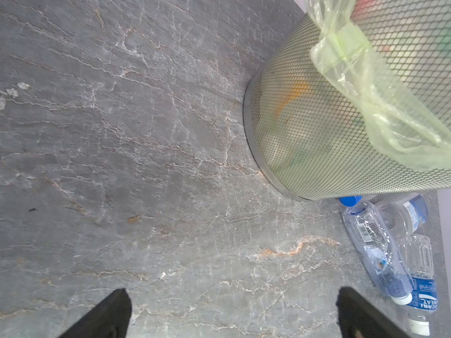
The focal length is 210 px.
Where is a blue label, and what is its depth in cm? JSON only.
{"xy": [424, 301], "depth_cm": 36.6}
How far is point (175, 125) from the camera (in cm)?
23.7
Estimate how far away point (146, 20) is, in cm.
24.2
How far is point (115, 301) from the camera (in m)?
0.085
